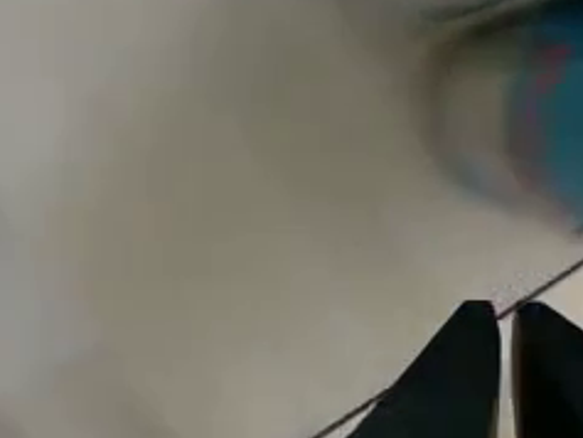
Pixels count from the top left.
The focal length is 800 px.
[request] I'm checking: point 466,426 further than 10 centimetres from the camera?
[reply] No.
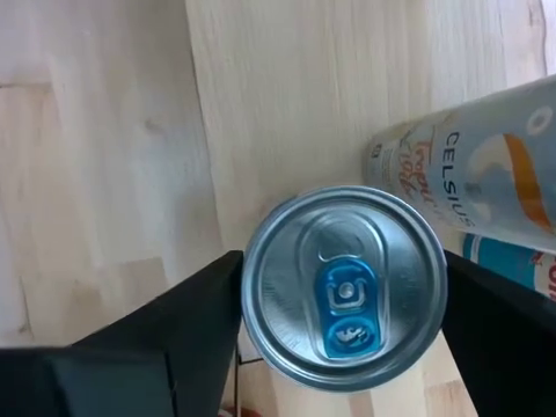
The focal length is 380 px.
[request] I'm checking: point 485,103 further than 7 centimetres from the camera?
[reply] Yes.
